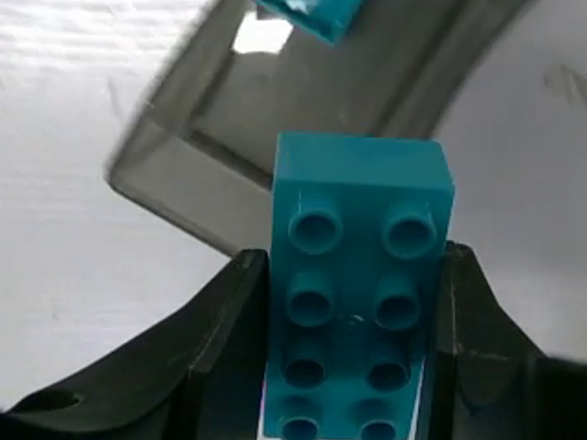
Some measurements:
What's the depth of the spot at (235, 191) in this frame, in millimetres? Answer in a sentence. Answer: From the lens, the spot at (235, 191) is about 282 mm away.
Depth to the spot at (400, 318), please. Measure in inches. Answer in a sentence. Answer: The spot at (400, 318) has a depth from the camera of 4.1 in.
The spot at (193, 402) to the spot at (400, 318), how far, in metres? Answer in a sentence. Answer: The spot at (193, 402) and the spot at (400, 318) sit about 0.036 m from each other.
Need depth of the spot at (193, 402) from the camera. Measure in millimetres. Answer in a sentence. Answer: In camera coordinates, the spot at (193, 402) has a depth of 80 mm.
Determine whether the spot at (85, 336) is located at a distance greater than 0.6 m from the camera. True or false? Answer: false
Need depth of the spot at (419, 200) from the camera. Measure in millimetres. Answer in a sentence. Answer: Relative to the camera, the spot at (419, 200) sits at a depth of 117 mm.
